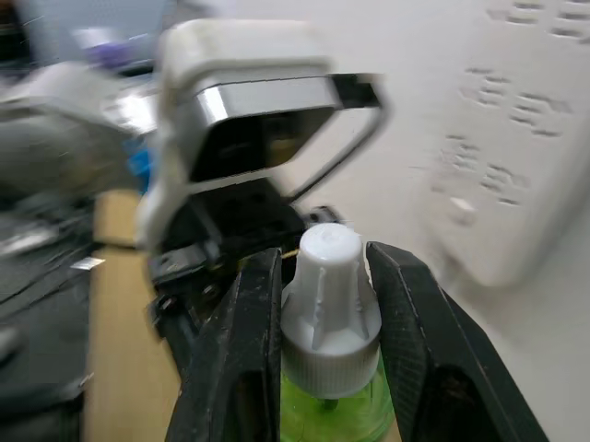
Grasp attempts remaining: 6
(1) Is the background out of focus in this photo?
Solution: Yes, it is blurred.
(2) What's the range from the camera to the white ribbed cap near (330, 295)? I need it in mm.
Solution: 79 millimetres
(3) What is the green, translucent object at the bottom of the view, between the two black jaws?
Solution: A green bottle.
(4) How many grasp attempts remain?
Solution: There are 6 grasp attempts remaining.
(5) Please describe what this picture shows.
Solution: The black jaws of a gripper are positioned around a green bottle with a white cap, with white and black robotic equipment and a pale wall blurred behind it.
